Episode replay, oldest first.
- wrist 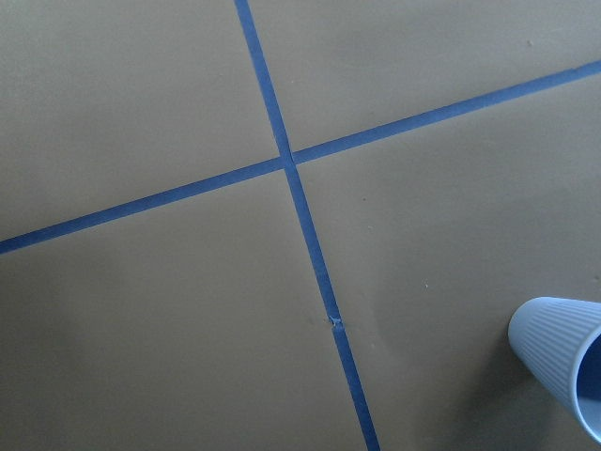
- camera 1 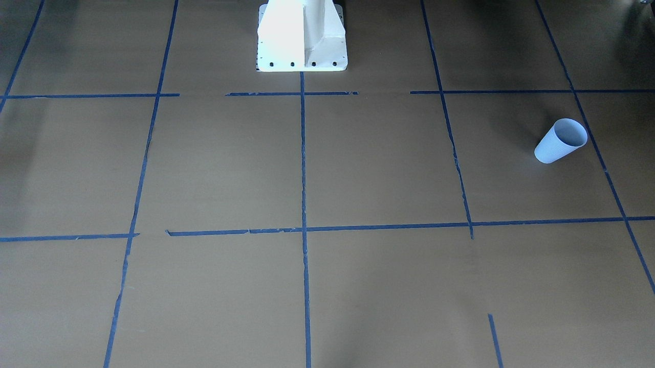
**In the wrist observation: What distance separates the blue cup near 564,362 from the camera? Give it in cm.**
25.8 cm

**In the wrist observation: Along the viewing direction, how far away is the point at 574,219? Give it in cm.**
34.1 cm

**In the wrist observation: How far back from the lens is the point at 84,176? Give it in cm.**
34.3 cm

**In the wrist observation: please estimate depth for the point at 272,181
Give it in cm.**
34.2 cm

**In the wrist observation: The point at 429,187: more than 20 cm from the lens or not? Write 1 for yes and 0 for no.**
1

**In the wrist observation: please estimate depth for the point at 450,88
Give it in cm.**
33.8 cm

